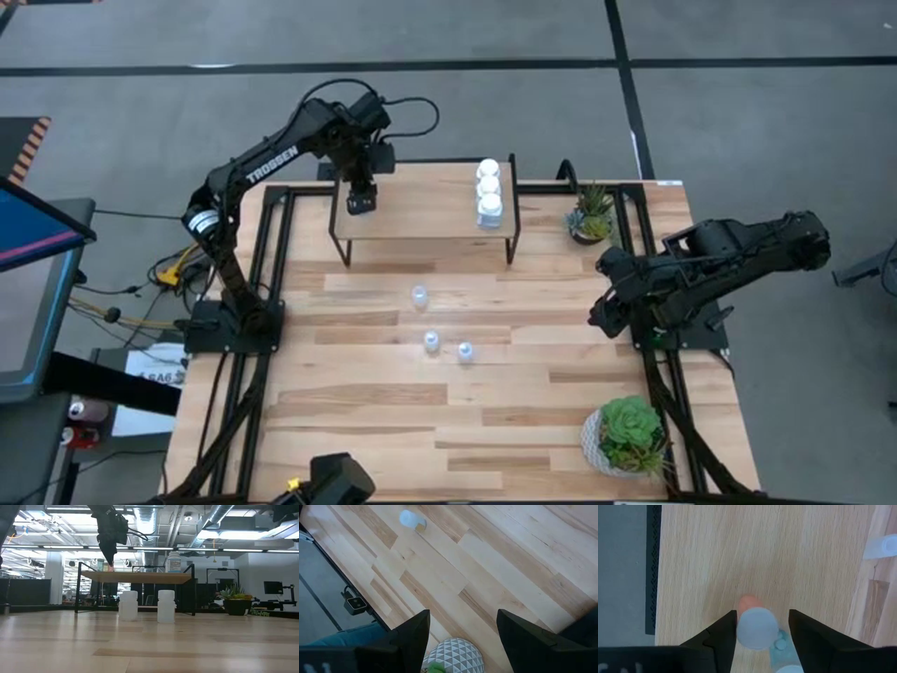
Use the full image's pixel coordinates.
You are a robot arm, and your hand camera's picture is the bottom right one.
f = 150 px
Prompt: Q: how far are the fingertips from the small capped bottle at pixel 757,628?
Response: Around 2.0 cm, I'd say.

